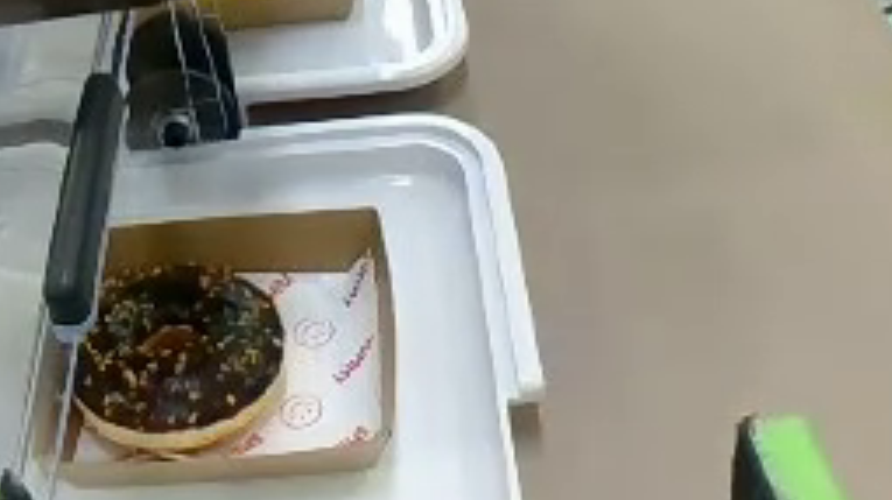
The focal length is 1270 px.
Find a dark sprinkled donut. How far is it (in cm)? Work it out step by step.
Position in the image: (183, 344)
Opposite edges: (82, 349), (281, 349)
Apparent size = 281 - 82 = 199 px
True size ≈ 8.3 cm
Depth = focal length * true size / apparent size = 1270 * 8.3 / 199 = 53.0 cm
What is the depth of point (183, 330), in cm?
52.5
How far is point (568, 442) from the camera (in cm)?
49.1
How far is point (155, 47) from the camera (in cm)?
61.6
